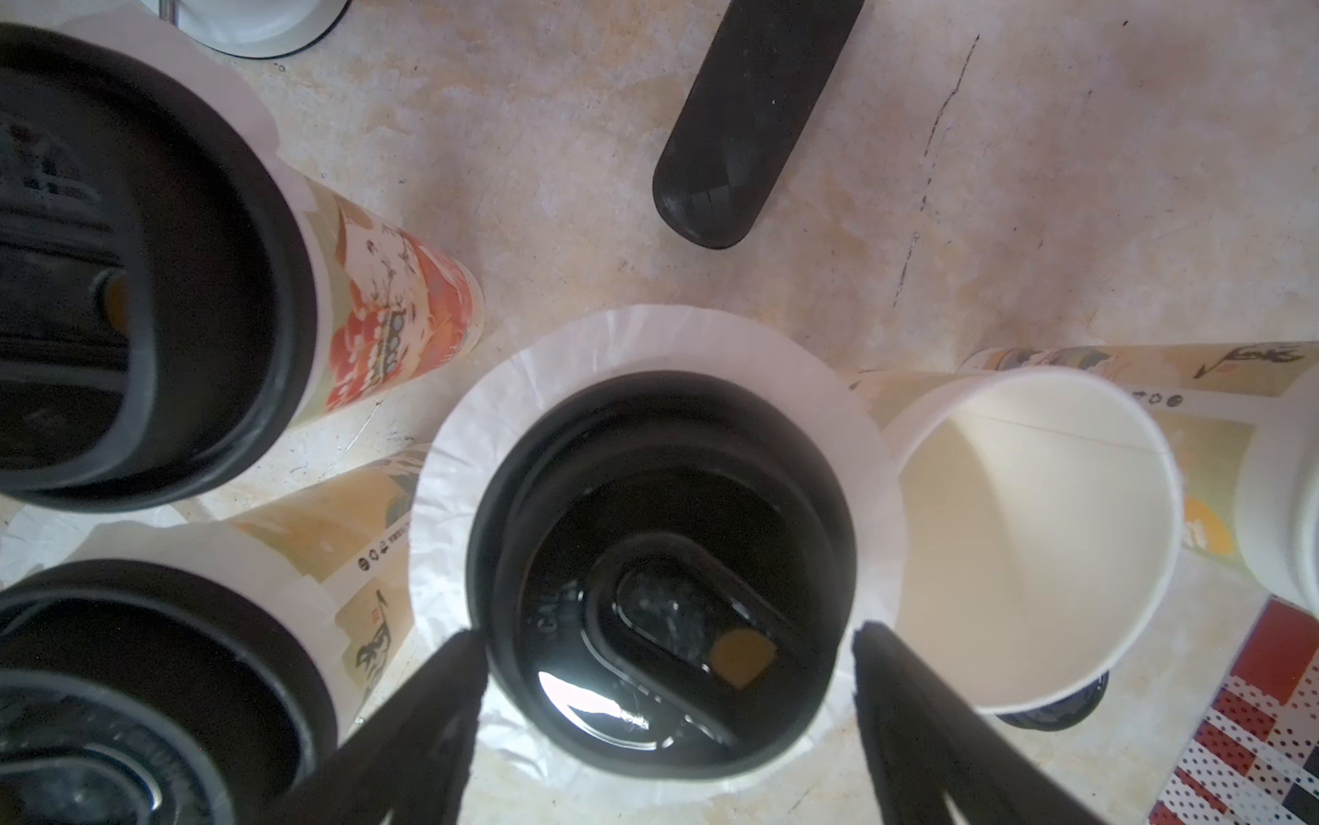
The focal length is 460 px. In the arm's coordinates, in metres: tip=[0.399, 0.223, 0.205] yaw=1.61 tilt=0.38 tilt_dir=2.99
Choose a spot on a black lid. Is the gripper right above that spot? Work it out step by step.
Black lid: at (660, 564)
Where the gripper would land: (667, 669)
Offset right in the image ~ -0.001 m
Offset up in the image ~ 0.021 m
Image right, in the arm's axes = (cos(yaw), sin(yaw)) = (cos(1.61), sin(1.61)) = (-0.039, 0.999)
Image up, in the arm's axes = (-sin(yaw), cos(yaw)) = (-0.999, -0.039)
Move = offset right * image right + offset up * image up = -0.001 * (-0.039, 0.999) + 0.021 * (-0.999, -0.039) = (-0.021, -0.002) m
Goal = tip + move = (0.399, 0.223) + (-0.021, -0.002) = (0.378, 0.221) m
Distance to move = sqrt((-0.021)**2 + (-0.002)**2) = 0.021 m
Lined up (within 0.02 m)? 0.021 >= 0.02, so no
